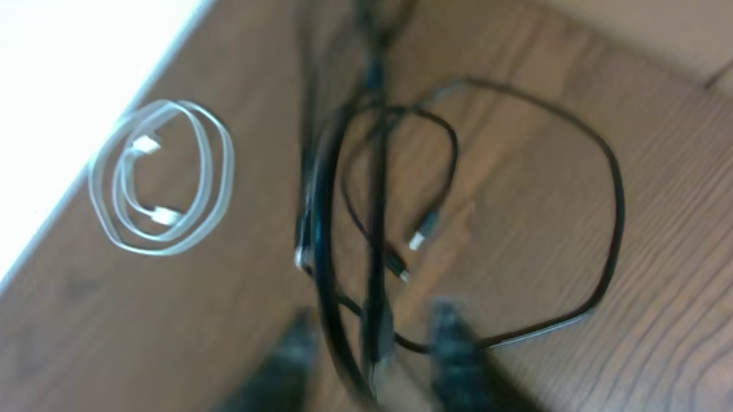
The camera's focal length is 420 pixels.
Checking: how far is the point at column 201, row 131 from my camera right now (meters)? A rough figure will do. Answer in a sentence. The distance from the camera to the point at column 201, row 131 is 0.40m.
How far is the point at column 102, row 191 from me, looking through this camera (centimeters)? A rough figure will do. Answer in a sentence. The point at column 102, row 191 appears at a camera distance of 43cm.
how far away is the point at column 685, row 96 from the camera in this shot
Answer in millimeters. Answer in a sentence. In this image, the depth of the point at column 685, row 96 is roughly 286mm.
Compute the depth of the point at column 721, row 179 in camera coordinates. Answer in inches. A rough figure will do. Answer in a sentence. From the lens, the point at column 721, row 179 is about 11in away.
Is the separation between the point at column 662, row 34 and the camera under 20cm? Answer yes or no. no
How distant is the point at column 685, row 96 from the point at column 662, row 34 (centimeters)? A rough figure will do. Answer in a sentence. The 3D distance between the point at column 662, row 34 and the point at column 685, row 96 comes to 5cm.
